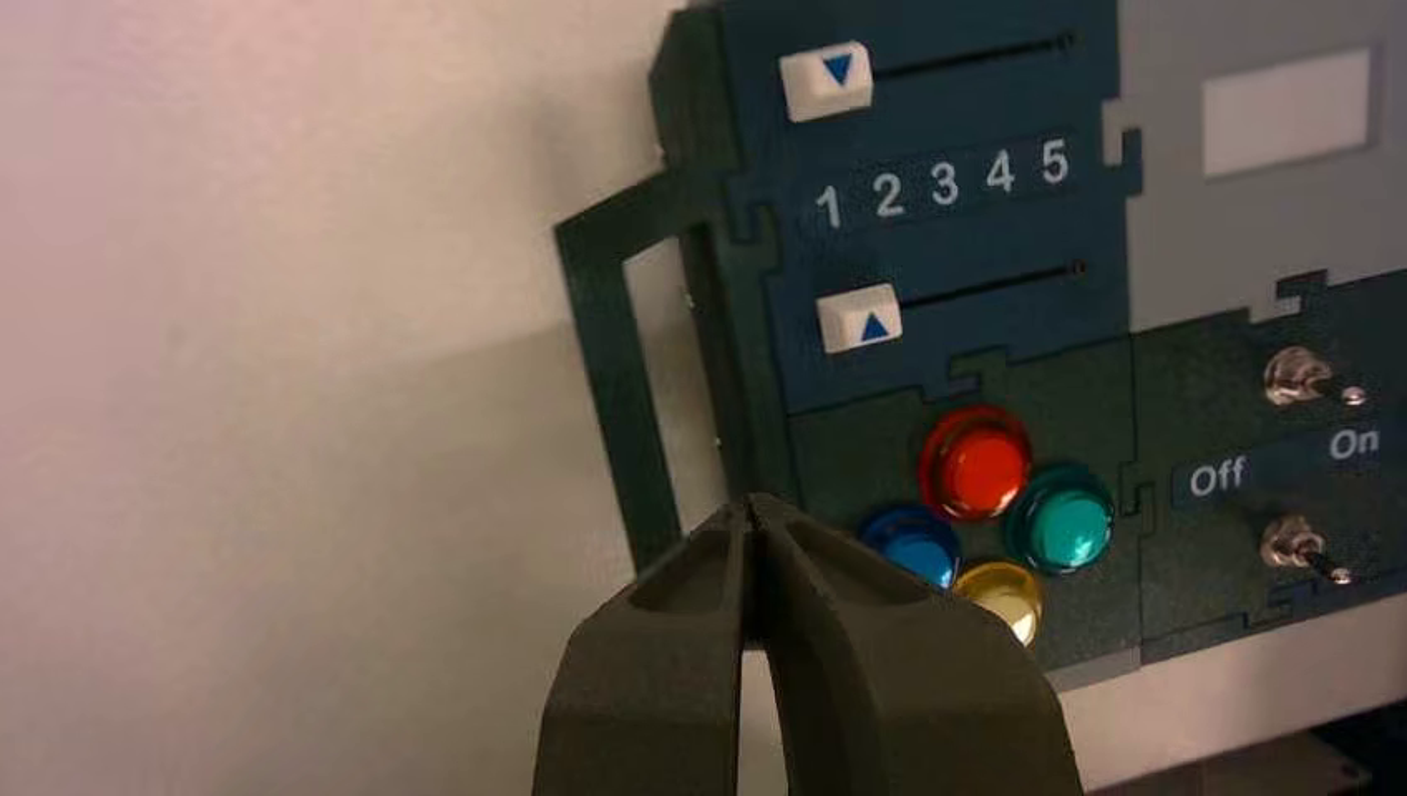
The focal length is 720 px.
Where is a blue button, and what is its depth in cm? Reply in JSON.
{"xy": [908, 544], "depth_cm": 19.5}
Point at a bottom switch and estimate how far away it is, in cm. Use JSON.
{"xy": [1298, 548], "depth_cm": 21.9}
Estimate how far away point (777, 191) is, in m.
0.18
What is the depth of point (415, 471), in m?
0.26
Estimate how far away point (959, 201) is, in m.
0.19
